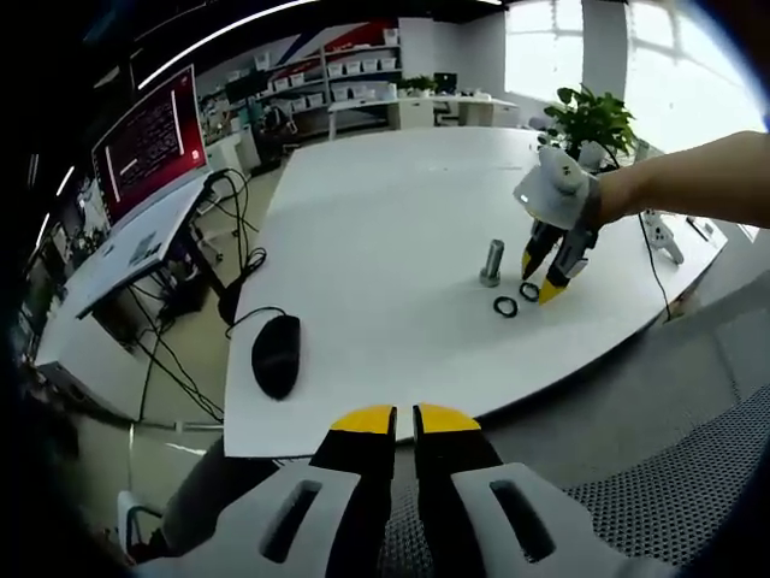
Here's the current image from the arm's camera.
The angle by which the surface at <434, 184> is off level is 0°.
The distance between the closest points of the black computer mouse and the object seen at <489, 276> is 0.25 m.
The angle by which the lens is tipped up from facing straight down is 43°.
